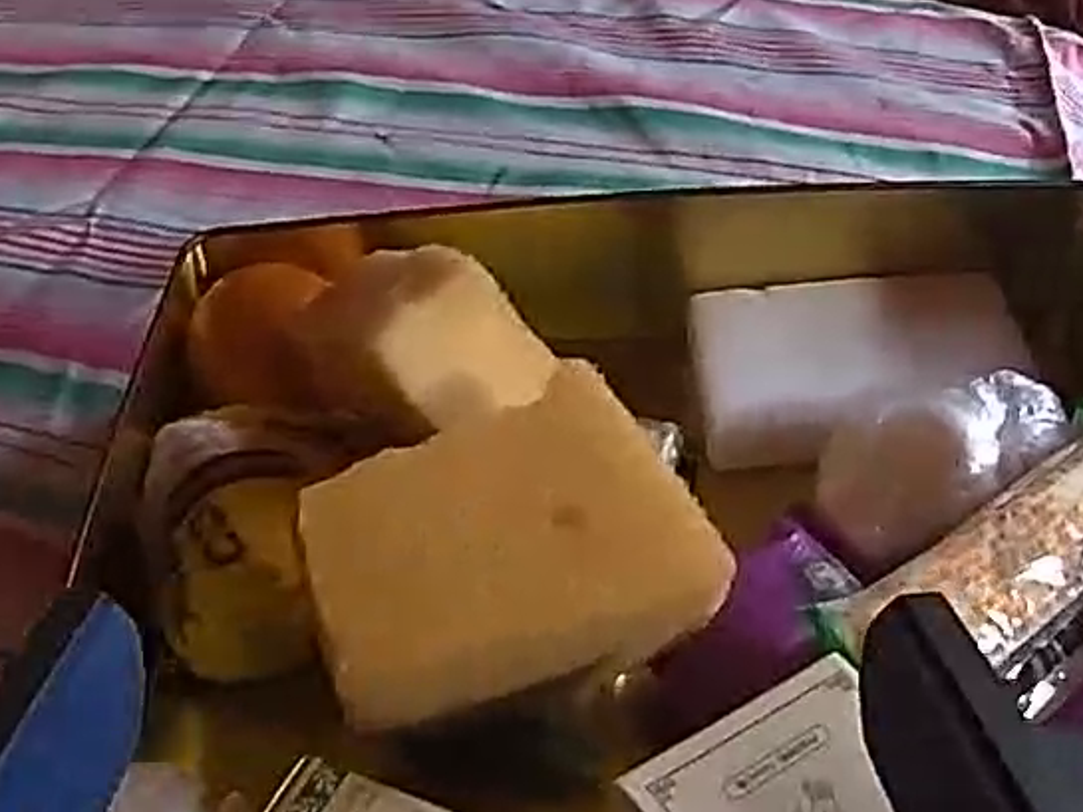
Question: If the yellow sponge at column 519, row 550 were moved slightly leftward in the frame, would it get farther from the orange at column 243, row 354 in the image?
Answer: no

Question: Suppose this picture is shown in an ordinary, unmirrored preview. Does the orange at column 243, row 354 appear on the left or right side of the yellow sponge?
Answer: left

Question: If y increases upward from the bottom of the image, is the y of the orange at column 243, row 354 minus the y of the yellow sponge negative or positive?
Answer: positive

